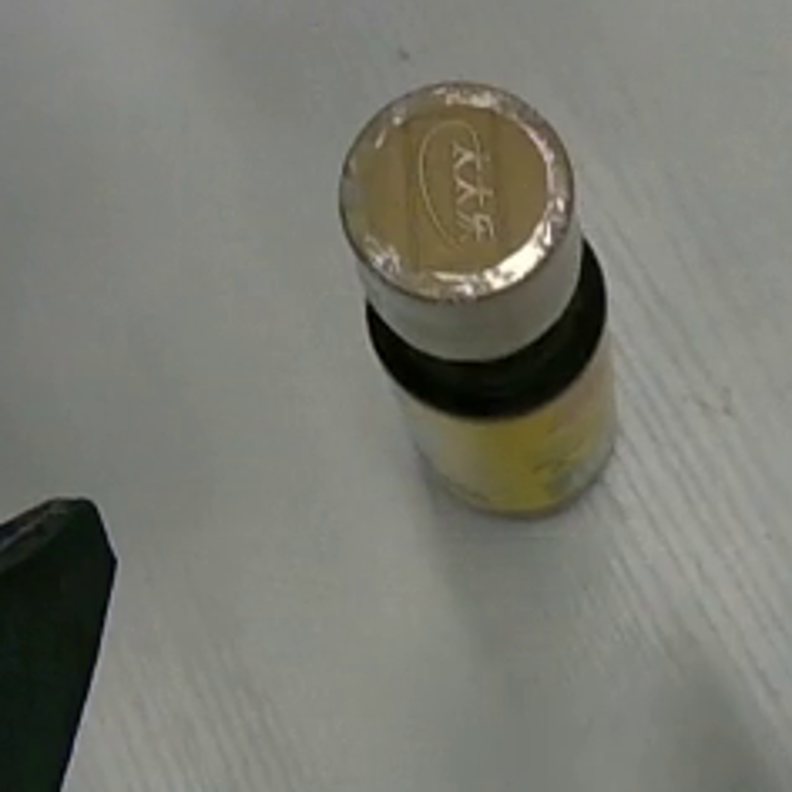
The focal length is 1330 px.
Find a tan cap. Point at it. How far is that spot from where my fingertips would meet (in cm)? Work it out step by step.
Where the fingertips would meet: pixel (492, 529), depth ≈ 14.9 cm
Tan cap: pixel (454, 182), depth ≈ 15.3 cm
Ahead = object depth - fingertip depth = 15.3 - 14.9 = 0.4 cm
Right of the fingertips ≈ -0.4 cm
Down from the fingertips ≈ -3.9 cm
Total distance = √(ahead² + right² + down²) = √(0.4² + (-0.4)² + (-3.9)²) = 3.9 cm
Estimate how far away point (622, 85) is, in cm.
31.5
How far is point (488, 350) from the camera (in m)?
0.164
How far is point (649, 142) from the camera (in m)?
0.312
